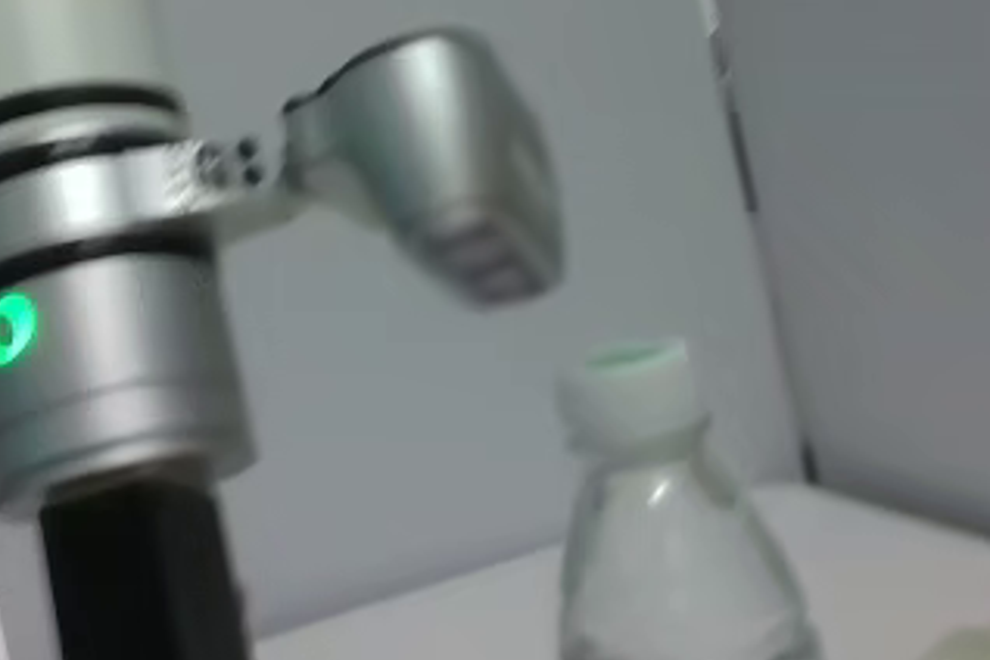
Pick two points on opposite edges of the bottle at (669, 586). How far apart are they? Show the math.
Physical size ≈ 5.0 cm
Opposite edges: (564, 604), (785, 567)
Size in the image = sqrt((785 - 564)^2 + (604 - 567)^2) = 224 px
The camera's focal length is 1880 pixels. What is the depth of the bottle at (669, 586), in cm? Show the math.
Depth = focal length * physical size / size in the image = 1880 * 5.0 / 224 = 42.0 cm
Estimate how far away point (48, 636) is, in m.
0.843
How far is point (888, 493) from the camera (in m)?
0.883
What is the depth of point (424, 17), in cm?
89.7
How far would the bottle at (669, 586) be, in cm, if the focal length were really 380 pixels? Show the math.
Depth = focal length * physical size / size in the image = 380 * 5.0 / 224 = 8.5 cm
